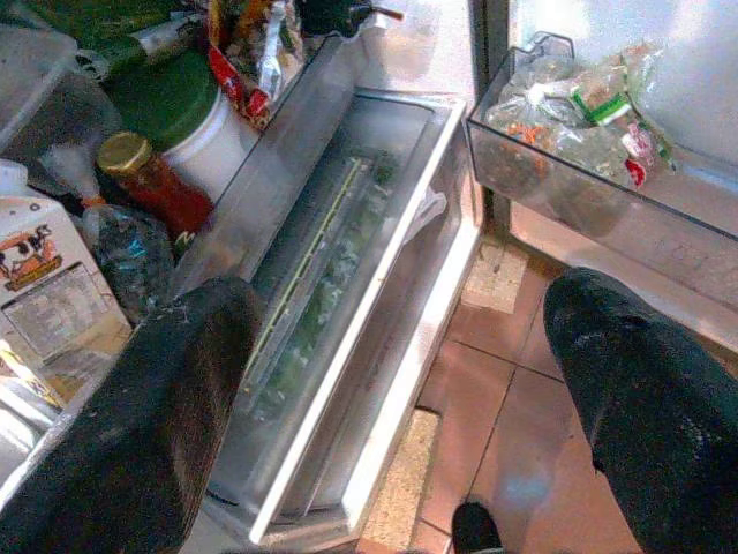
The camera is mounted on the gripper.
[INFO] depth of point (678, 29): 33 centimetres
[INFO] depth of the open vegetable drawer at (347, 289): 50 centimetres
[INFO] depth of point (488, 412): 77 centimetres
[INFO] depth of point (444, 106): 55 centimetres
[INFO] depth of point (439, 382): 81 centimetres
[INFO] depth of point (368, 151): 56 centimetres
